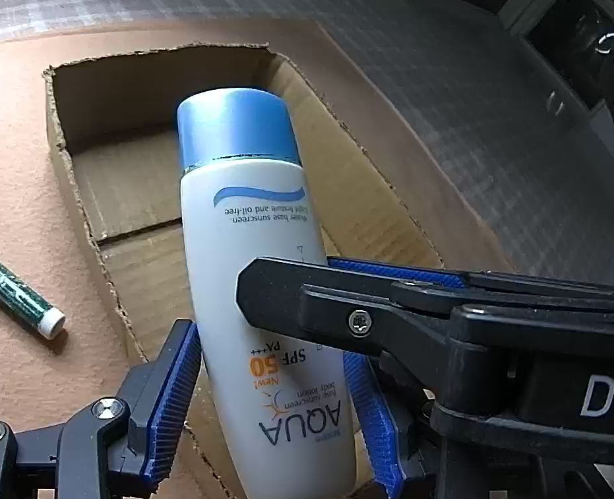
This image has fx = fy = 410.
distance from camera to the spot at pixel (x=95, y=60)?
Approximately 19.1 centimeters.
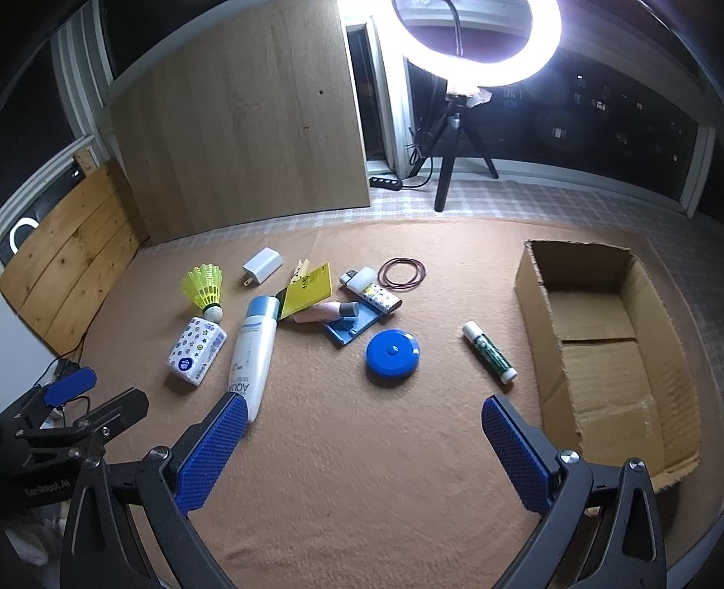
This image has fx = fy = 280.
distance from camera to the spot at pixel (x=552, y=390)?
Approximately 18.2 centimeters.
